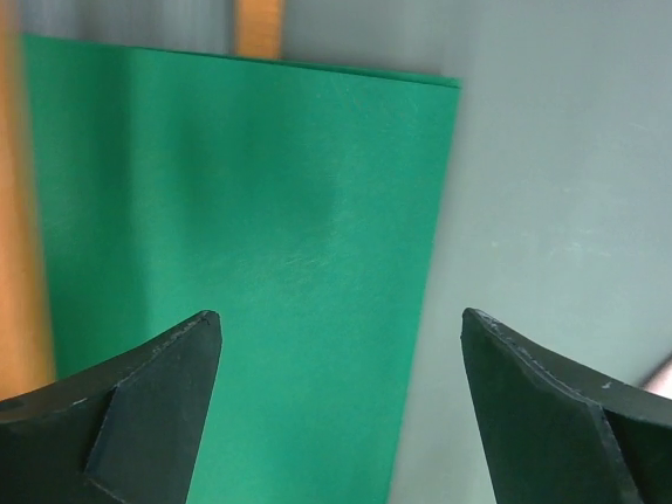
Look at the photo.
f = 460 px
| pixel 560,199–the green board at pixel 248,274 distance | 0.180 metres |
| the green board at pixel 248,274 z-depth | 0.244 metres |
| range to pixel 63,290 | 0.227 metres |
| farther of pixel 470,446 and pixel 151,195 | pixel 470,446 |
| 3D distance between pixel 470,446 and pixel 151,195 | 0.257 metres |
